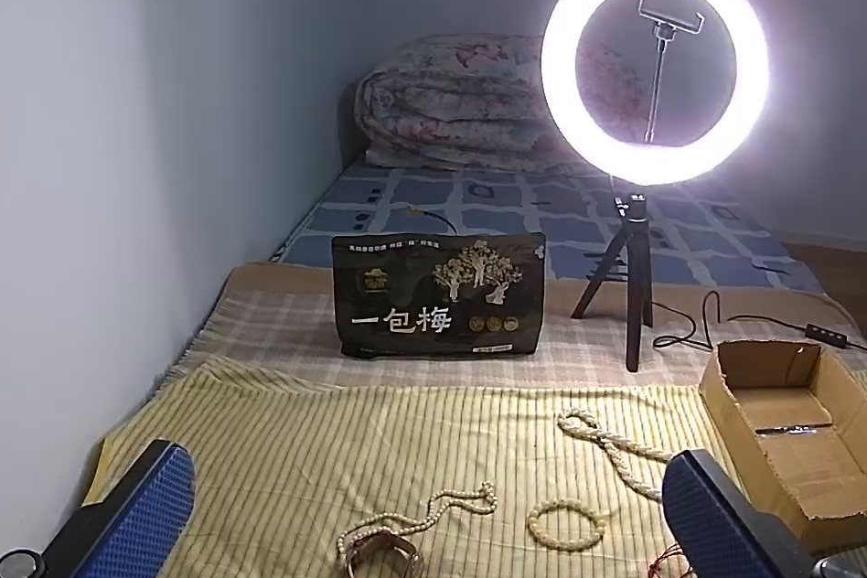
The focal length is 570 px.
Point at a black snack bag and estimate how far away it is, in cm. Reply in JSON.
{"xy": [437, 297], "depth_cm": 63.6}
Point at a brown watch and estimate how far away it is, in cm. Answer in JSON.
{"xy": [382, 567], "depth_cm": 40.4}
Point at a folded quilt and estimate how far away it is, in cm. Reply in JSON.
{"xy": [449, 105], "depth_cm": 131.8}
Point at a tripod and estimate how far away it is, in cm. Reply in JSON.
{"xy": [637, 268], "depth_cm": 63.7}
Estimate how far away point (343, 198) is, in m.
1.212
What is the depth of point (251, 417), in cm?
54.8
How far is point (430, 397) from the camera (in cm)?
59.0
